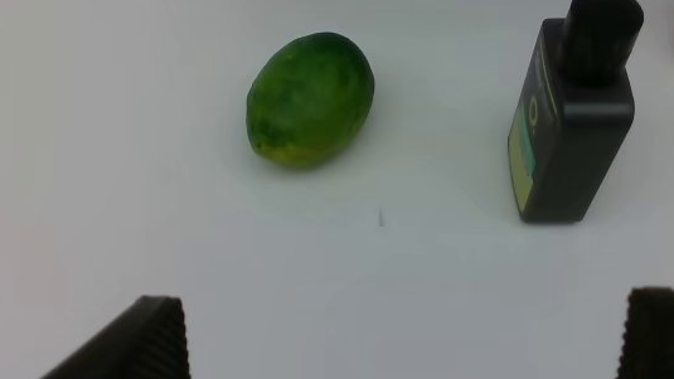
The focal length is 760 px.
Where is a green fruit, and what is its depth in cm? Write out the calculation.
Pixel: (310, 97)
Endpoints: (271, 159), (350, 40)
Apparent span = √((350 - 271)² + (159 - 40)²) = 143 px
Actual span ≈ 8.0 cm
Distance = focal length · actual span / apparent span = 760 · 8.0 / 143 = 42.5 cm
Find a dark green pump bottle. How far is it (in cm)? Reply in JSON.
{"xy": [573, 116], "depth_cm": 34.4}
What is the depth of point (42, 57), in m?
0.476
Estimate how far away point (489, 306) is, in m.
0.401
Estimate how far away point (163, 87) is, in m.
0.470
